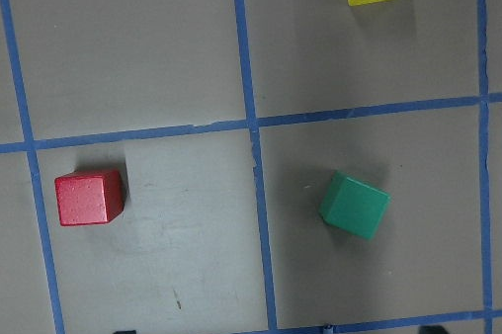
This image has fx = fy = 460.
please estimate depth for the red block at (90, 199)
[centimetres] 44.7
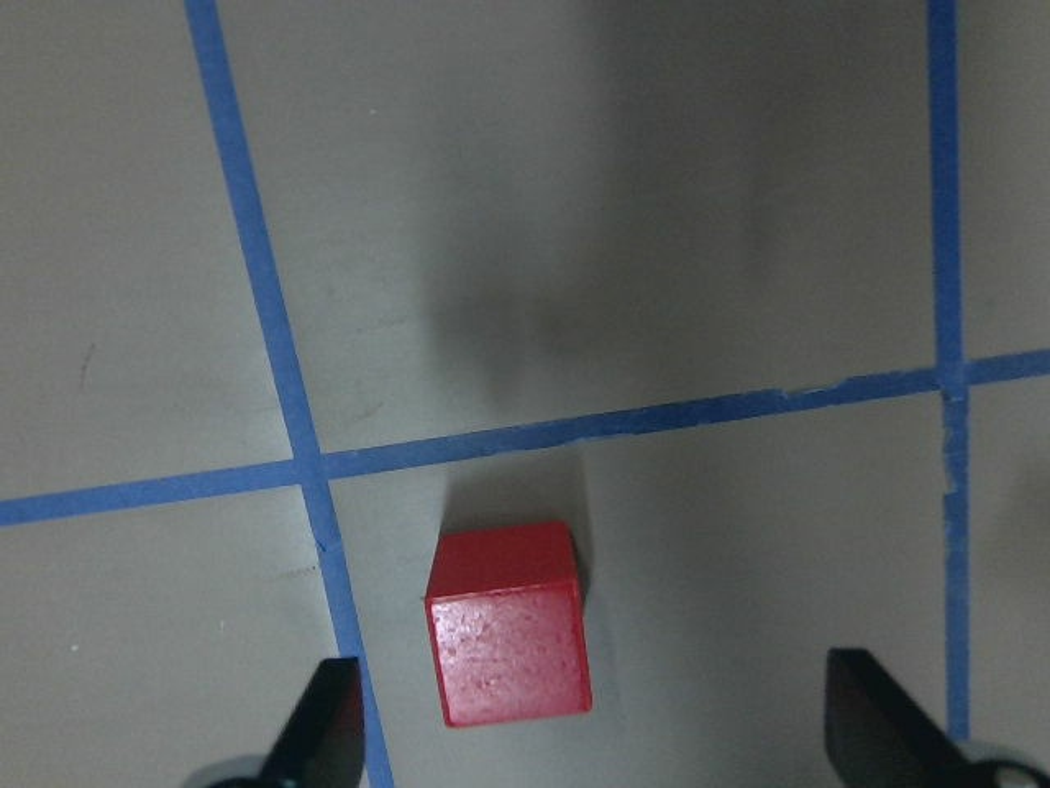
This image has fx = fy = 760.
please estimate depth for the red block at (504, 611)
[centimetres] 22.3
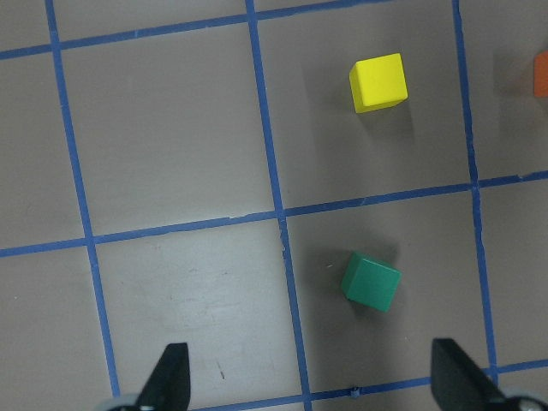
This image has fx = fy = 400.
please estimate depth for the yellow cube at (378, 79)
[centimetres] 43.2
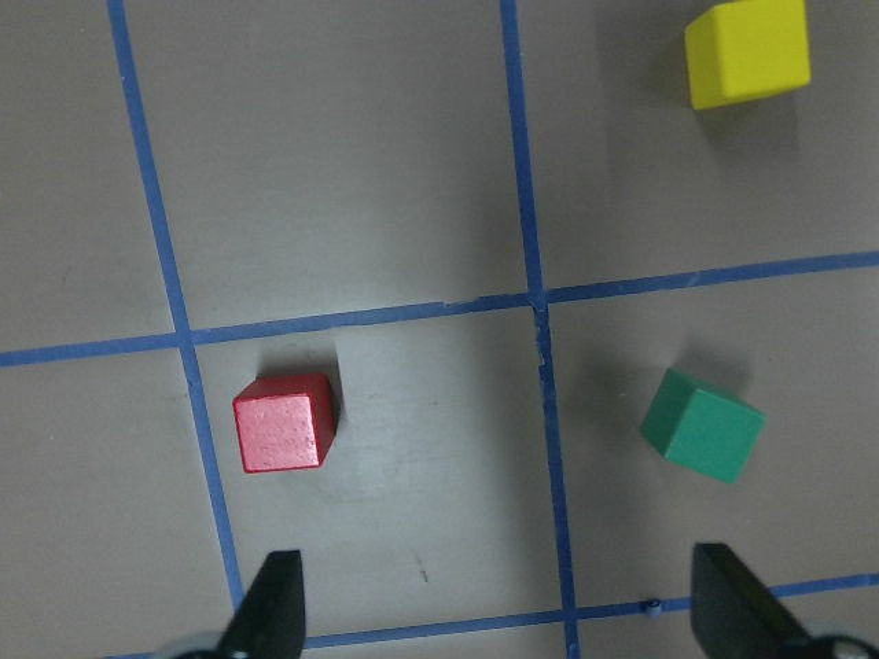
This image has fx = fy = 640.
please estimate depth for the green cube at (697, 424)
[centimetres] 39.0
